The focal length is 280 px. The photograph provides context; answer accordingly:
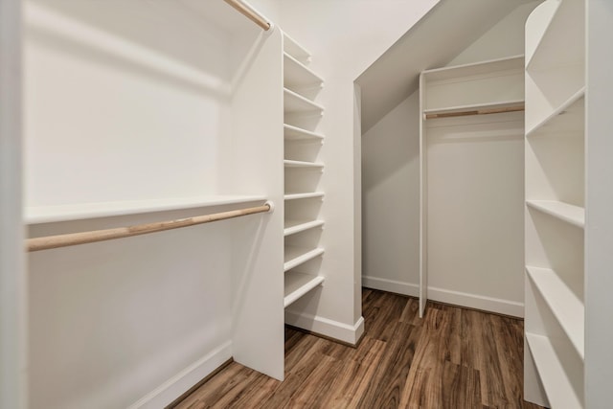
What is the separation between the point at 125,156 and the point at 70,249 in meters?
0.41

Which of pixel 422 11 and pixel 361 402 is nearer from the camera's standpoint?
pixel 361 402

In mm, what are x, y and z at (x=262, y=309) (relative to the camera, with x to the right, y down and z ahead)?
(-247, 598, 1589)

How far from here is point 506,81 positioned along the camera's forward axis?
7.18ft

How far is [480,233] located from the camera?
243 cm

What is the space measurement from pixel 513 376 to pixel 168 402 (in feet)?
6.15

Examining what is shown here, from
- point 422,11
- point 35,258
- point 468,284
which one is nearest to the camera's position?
point 35,258

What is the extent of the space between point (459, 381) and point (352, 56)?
2.08 meters

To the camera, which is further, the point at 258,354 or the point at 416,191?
the point at 416,191

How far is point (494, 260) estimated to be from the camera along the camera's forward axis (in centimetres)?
239

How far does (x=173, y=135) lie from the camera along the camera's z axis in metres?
1.37

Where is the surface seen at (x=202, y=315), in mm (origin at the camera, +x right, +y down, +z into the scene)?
(-570, 609, 1535)

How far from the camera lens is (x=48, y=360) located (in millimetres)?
963

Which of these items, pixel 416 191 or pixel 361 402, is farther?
pixel 416 191

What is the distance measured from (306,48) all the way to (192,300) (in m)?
1.84

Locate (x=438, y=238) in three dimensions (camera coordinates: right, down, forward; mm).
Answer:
(1227, 321, 2607)

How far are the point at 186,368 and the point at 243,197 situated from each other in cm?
94

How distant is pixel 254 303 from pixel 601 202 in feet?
4.96

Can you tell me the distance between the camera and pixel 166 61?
132 centimetres

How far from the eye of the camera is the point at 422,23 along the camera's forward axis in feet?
5.79

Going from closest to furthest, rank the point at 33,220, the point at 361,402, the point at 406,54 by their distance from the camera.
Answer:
the point at 33,220 → the point at 361,402 → the point at 406,54

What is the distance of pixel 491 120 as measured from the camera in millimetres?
2318

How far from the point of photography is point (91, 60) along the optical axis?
105 cm
